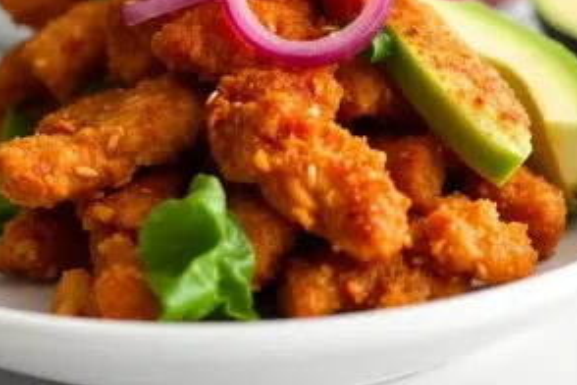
the green lettuce at (199,256) width, estimated: 1.4in
